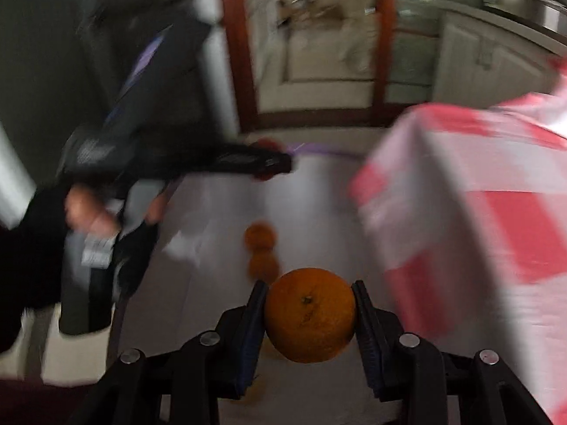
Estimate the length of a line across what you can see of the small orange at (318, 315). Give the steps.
Actual span ≈ 3.3 cm
Edges: (264, 315), (355, 315)
Span in the image = 355 − 264 = 91 px
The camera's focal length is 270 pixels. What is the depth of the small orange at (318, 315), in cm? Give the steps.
Depth = focal length × actual span / span in the image = 270 × 3.3 / 91 = 9.8 cm
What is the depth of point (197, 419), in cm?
4.3
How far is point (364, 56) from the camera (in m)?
1.223
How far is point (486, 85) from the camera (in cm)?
72.1
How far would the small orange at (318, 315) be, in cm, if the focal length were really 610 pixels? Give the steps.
Depth = focal length × actual span / span in the image = 610 × 3.3 / 91 = 22.1 cm
